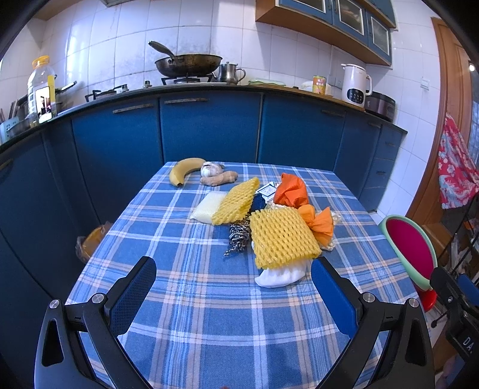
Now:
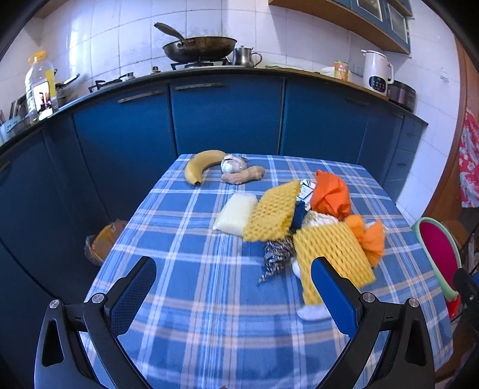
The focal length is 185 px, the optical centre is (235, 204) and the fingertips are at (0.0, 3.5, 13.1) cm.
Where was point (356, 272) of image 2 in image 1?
[300, 244]
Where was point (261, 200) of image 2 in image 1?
[228, 194]
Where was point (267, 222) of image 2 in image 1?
[230, 208]
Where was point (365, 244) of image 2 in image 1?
[314, 227]
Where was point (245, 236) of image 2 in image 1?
[213, 220]
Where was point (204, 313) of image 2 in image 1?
[179, 279]
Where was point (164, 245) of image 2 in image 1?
[151, 231]
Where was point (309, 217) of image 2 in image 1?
[267, 207]
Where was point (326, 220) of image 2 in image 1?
[280, 208]
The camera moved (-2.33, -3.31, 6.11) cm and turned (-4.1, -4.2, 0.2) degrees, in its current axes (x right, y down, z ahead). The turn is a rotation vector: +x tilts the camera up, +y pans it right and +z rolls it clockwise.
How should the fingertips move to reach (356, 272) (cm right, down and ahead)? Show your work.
Match in image 1: (300, 244)
Lens distortion: too large to triangulate
Depth: about 14.1 cm
Right of the camera: about 11.6 cm
Down from the camera: about 6.5 cm
Offset = (right, down, depth) - fingertips = (11.6, 6.5, 14.1) - (0.0, 3.5, 13.1) = (11.6, 3.0, 1.0) cm
Between the fingers? no
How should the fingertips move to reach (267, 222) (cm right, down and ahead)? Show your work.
Match in image 1: (230, 208)
Lens distortion: small
With the camera's turn undone = (230, 208) rotated by (4.1, 4.2, -0.2) degrees = (244, 195)
Parallax in y = 195 - 222 = -27 px
Pixels from centre = 195 - 204 = -9 px
Depth = (focal length * move down - pixels from centre * move ahead) / parallax = (185 * (-3.31) - (-9) * 6.11) / (-27) = (-612.35 - (-54.99)) / (-27) = -557.36 / (-27) = 20.6 cm
Right of the camera: about 3.7 cm
Down from the camera: about 2.1 cm
Offset = (right, down, depth) - fingertips = (3.7, 2.1, 20.6) - (0.0, 3.5, 13.1) = (3.7, -1.4, 7.5) cm
Between the fingers? no
